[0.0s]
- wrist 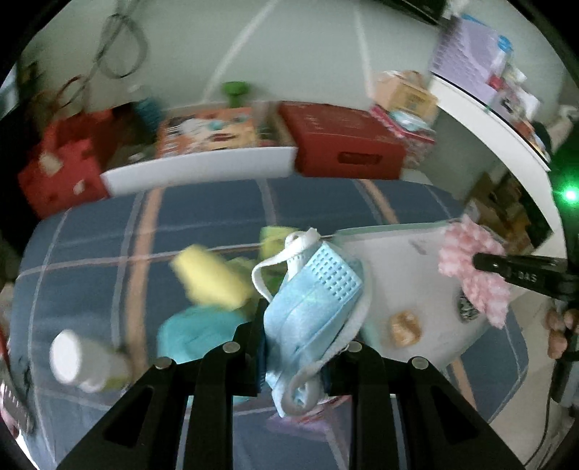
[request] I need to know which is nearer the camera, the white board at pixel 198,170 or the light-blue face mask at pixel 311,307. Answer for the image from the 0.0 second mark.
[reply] The light-blue face mask
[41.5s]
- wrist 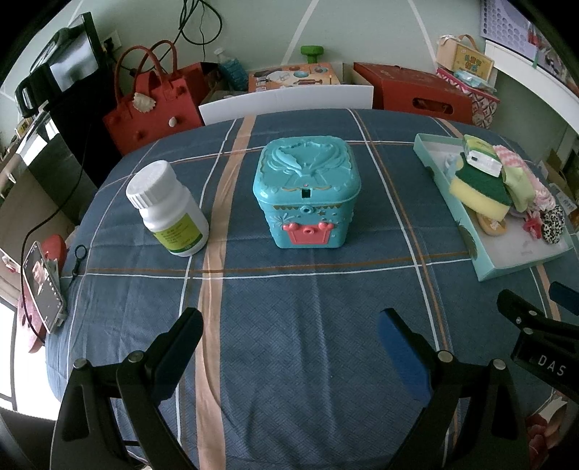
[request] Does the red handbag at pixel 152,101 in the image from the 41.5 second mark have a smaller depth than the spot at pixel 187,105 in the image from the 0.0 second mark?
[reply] Yep
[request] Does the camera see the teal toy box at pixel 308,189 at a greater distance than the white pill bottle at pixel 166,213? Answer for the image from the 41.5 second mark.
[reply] Nope
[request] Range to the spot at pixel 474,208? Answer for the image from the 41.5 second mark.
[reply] Around 171 mm
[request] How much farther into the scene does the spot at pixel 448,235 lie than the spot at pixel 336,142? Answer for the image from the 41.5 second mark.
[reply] Around 29 mm
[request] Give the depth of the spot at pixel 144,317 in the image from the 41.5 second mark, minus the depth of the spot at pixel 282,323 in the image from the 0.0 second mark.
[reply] 114 mm
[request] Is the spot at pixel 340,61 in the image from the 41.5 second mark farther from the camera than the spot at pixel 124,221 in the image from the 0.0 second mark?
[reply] Yep
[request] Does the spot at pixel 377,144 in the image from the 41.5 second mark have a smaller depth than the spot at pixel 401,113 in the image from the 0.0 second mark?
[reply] Yep
